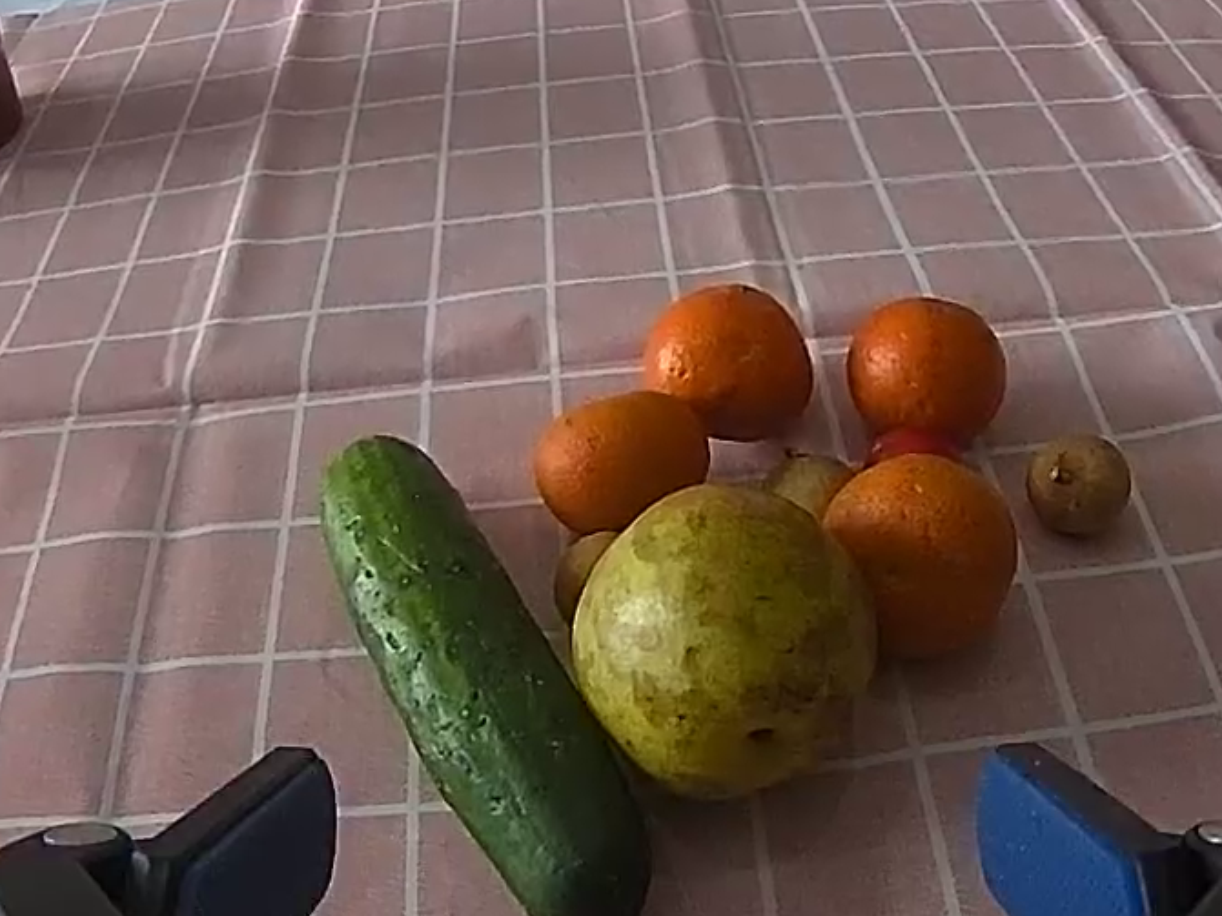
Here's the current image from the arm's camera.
Is the big yellow-green pear too broad to fit between fingers with a 3.5 cm opening? Write 1 for yes and 0 for no.
Answer:
1
If the small brown fruit seen at [1080, 488] marks the destination, how far should the big yellow-green pear seen at [722, 643] travel left/right, up/down and forward/back as the camera sees it? (in cm)
Answer:
Right by 9.6 cm, up by 2.8 cm, forward by 7.3 cm
If someone slid the pink checked cloth seen at [102, 361] over to the big yellow-green pear, would it travel up or down in the frame?
Answer:
Down
To reach the cucumber, which way would the big yellow-green pear need to slide across the image, right or left?
Answer:
Left
For the big yellow-green pear, the stationary target, which direction must the pink checked cloth seen at [102, 361] be moved horizontally in the image?
Answer:
Right
which way does the cucumber move in the image to get to the small brown fruit seen at [1080, 488], up or down?
Answer:
Up
Along the camera's depth axis, is the pink checked cloth seen at [102, 361] farther or closer than the big yellow-green pear?
Answer:
Farther
